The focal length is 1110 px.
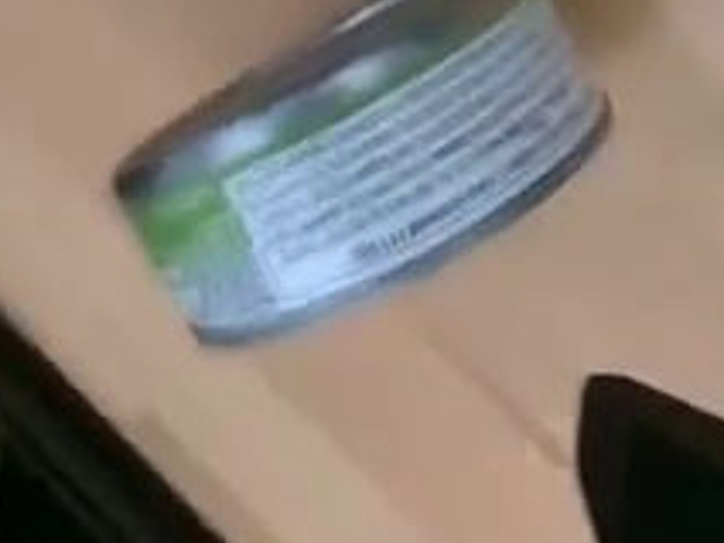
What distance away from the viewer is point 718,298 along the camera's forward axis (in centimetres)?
25.0

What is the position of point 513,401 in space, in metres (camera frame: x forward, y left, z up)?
(0.287, -0.037, -0.032)

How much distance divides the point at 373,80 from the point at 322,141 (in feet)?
0.040

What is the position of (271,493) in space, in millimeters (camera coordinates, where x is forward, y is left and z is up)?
(345, 29, -68)

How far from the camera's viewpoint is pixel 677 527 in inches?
3.27

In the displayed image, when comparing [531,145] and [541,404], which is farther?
[541,404]

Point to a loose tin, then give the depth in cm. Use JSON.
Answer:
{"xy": [370, 141], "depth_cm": 17.1}

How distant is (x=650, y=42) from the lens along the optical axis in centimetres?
22.6

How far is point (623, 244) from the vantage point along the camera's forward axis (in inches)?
9.94

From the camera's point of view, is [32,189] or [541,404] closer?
[541,404]

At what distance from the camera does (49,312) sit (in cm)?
34.5

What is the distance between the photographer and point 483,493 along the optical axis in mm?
310

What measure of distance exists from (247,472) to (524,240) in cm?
13.0

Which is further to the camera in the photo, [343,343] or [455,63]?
[343,343]

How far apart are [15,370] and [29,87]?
0.106m

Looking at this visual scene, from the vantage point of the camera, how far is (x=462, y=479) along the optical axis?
1.015 ft

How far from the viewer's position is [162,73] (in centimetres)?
27.7

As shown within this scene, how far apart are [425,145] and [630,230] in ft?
0.302
